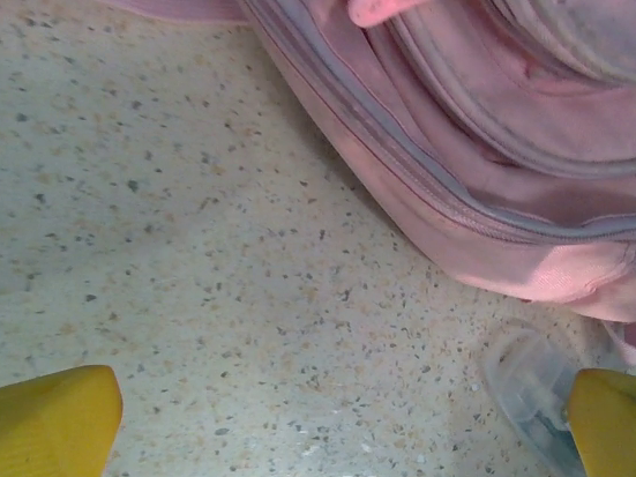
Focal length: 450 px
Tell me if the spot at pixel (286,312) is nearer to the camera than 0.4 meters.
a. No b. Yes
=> b. Yes
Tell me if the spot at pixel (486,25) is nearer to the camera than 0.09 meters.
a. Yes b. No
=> b. No
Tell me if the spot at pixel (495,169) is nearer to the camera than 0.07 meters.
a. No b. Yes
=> a. No
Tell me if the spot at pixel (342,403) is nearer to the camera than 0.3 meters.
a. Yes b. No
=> a. Yes
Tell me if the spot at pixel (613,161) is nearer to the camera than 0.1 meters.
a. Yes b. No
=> b. No
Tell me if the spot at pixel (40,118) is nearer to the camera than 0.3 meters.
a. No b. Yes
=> b. Yes
